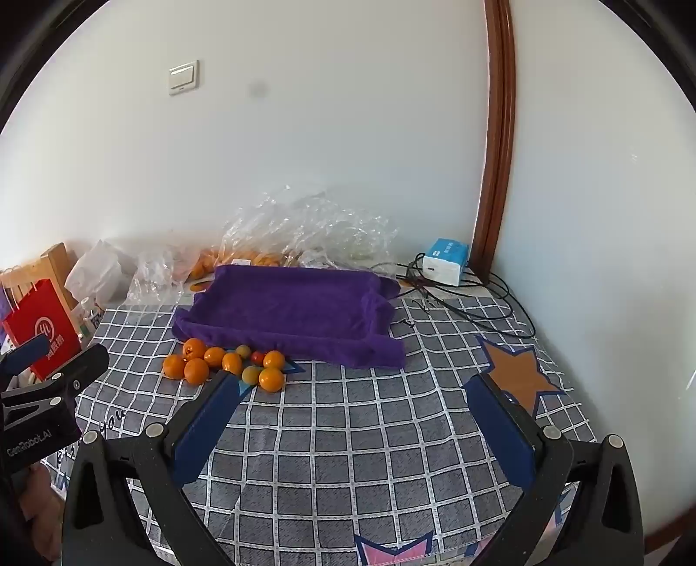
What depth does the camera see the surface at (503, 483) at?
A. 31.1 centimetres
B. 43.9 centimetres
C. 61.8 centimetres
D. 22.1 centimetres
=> D
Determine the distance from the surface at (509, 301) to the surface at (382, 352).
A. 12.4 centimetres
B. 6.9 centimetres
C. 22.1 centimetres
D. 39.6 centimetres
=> D
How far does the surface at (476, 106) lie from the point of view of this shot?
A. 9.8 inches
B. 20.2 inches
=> B
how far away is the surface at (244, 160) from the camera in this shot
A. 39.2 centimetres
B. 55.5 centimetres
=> B
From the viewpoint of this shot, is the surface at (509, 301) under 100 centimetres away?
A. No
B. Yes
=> B
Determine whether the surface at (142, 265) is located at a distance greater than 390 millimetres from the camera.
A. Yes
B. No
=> A
